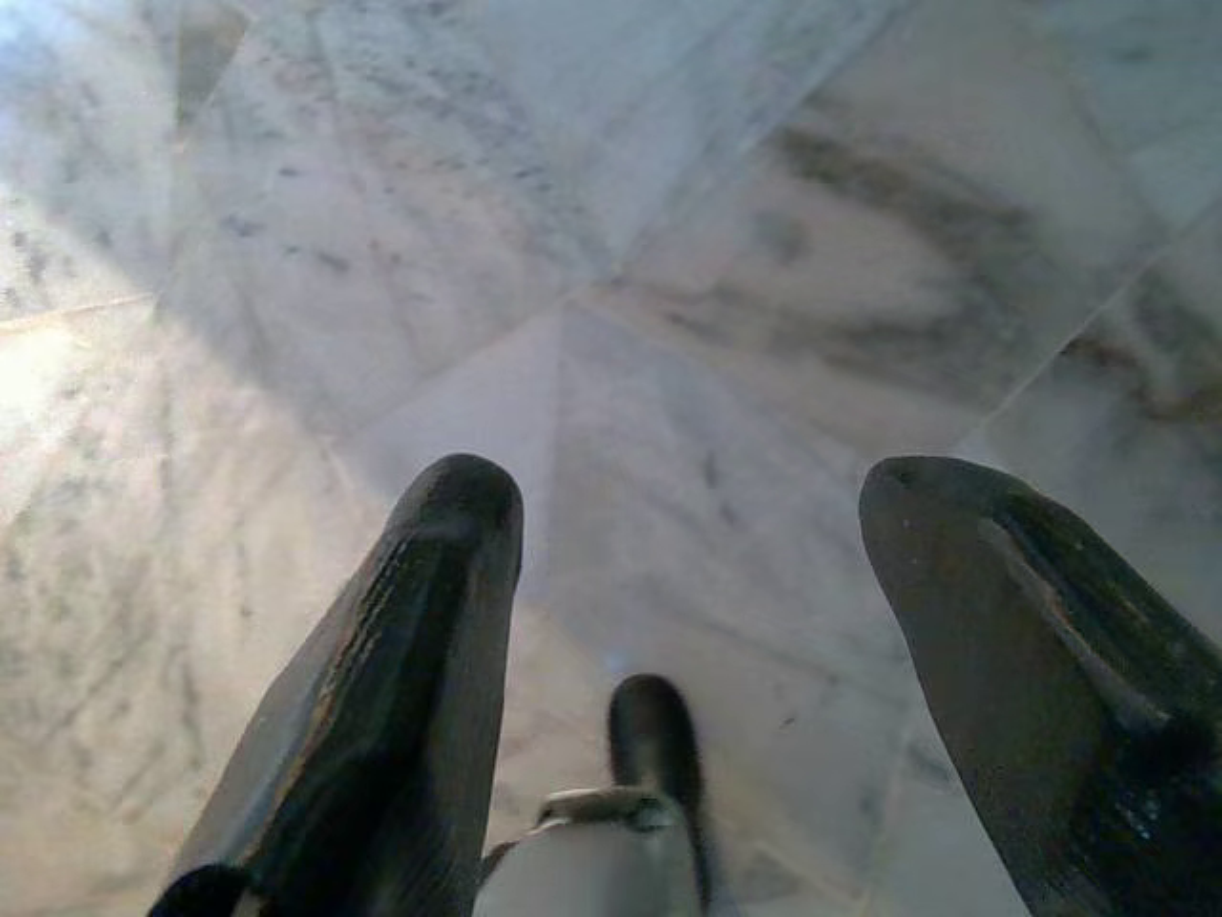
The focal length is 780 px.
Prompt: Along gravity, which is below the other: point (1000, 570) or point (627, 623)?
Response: point (627, 623)

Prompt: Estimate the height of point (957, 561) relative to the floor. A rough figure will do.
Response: 584 millimeters

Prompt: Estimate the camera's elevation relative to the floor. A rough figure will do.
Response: 668 millimeters

